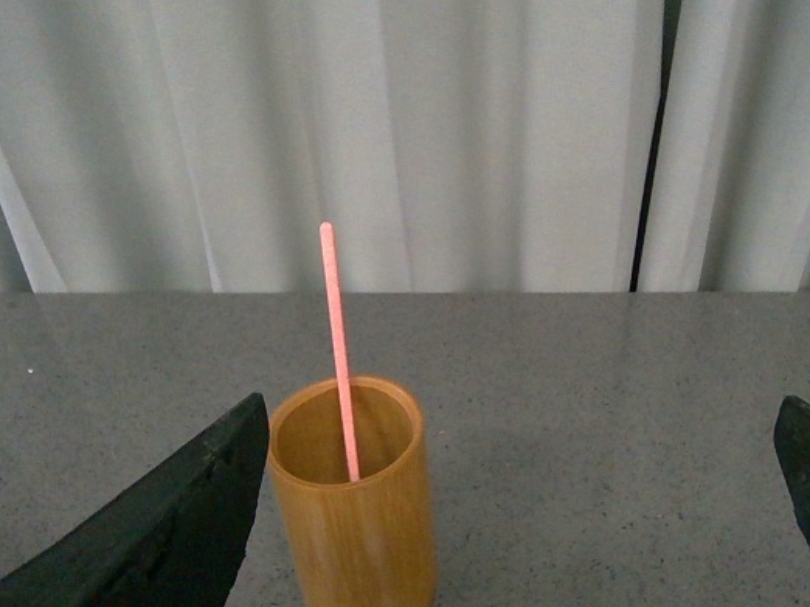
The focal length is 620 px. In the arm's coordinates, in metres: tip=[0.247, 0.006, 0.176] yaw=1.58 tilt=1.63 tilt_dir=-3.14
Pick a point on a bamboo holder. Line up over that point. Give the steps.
Bamboo holder: at (356, 547)
Where the gripper would land: below the picture
Error right in the picture: about -0.061 m
Error up in the picture: about 0.121 m
Picture right, in the arm's axes = (cos(yaw), sin(yaw)) = (cos(1.58), sin(1.58)) = (-0.009, 1.000)
Picture up, in the arm's axes = (-sin(yaw), cos(yaw)) = (-1.000, -0.009)
Move = error right * picture right + error up * picture up = -0.061 * (-0.009, 1.000) + 0.121 * (-1.000, -0.009) = (-0.120, -0.062) m
Goal = tip + move = (0.247, 0.006) + (-0.120, -0.062) = (0.127, -0.056) m
Distance to move = sqrt((-0.120)^2 + (-0.062)^2) = 0.135 m
Lined up to begin with (within 0.02 m)? 0.135 >= 0.02, so no
